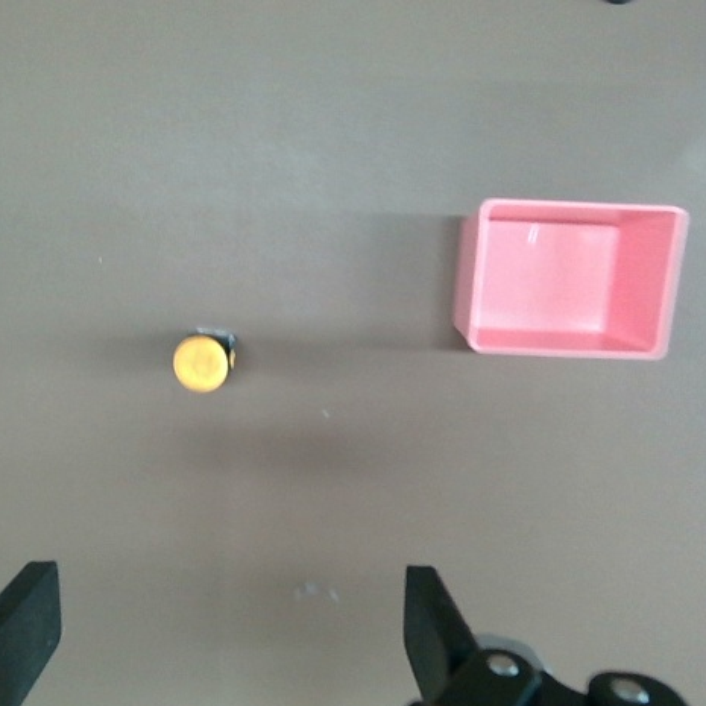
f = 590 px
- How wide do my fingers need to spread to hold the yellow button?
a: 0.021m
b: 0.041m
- b
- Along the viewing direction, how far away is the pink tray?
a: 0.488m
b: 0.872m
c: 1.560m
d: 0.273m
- a
